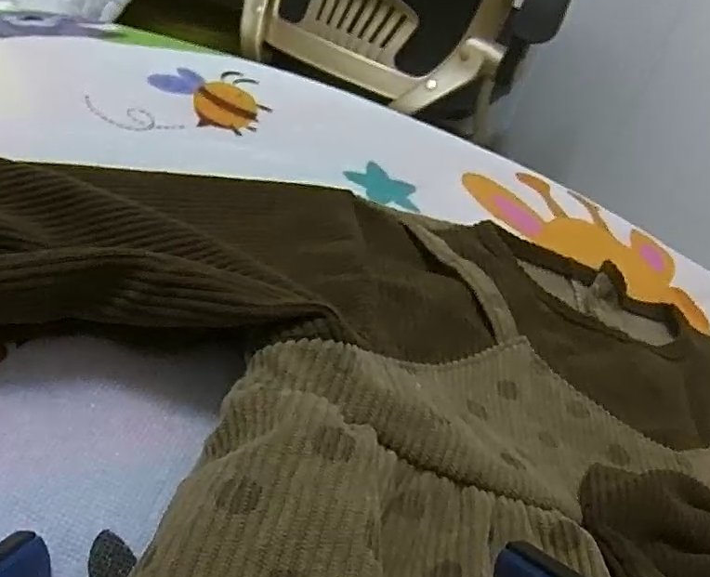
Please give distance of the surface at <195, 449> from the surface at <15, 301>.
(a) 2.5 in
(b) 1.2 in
(a) 2.5 in
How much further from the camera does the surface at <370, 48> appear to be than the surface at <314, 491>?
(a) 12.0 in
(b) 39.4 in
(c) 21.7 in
(b) 39.4 in
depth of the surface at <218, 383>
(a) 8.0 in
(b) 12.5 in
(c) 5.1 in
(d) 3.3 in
(a) 8.0 in
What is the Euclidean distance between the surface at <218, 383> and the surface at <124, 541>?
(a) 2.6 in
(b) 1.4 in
(a) 2.6 in
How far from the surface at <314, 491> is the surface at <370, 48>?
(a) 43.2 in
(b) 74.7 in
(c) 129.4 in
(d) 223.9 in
(a) 43.2 in
